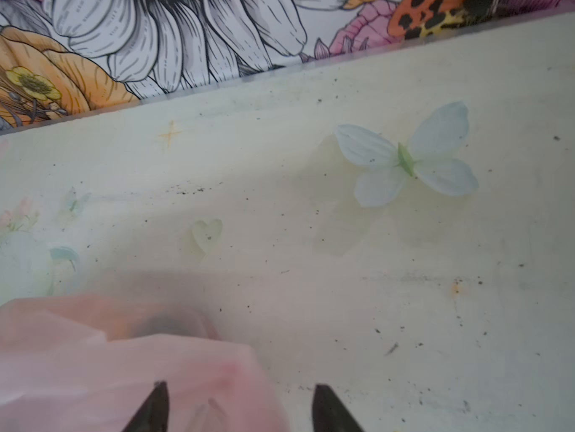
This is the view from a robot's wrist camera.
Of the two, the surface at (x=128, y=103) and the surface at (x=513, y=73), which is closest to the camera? The surface at (x=513, y=73), I think.
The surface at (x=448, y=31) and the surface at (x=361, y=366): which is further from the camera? Looks like the surface at (x=448, y=31).
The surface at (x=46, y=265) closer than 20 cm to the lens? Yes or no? no
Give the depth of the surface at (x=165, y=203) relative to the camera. That's 30 cm.
